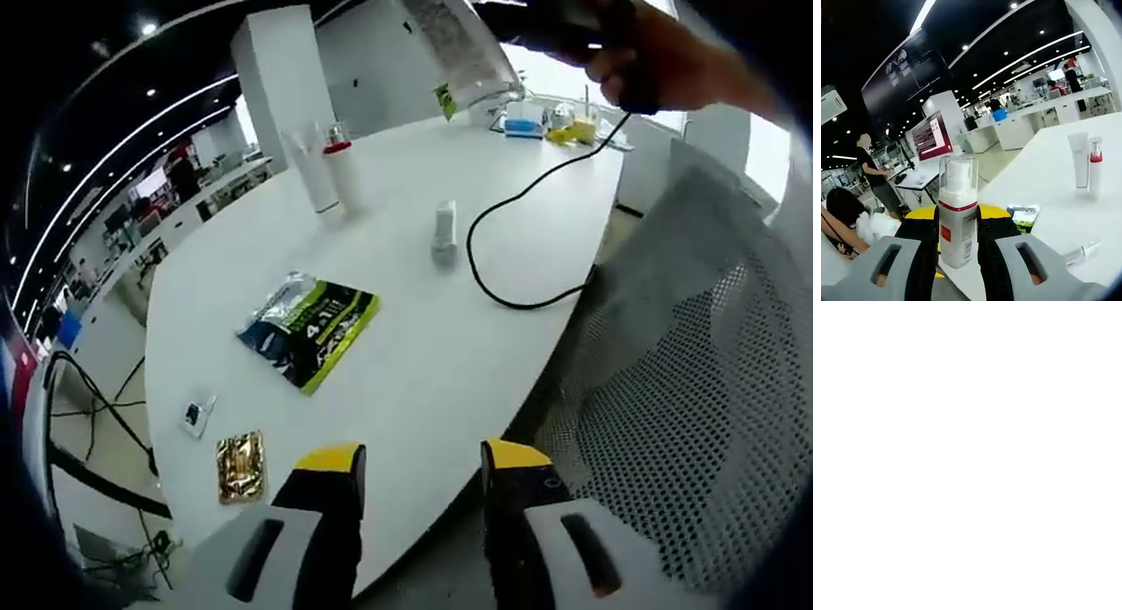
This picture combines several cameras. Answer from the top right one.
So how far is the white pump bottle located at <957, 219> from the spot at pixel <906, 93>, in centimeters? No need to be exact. 67 centimeters
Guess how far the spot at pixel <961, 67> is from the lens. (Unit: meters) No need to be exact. 3.63 meters
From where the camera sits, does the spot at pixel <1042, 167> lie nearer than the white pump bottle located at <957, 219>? nope
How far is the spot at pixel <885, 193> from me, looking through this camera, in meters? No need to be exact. 1.43 meters
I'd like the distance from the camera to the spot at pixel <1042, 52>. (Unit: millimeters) 3710 millimeters
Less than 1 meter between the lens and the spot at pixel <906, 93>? yep
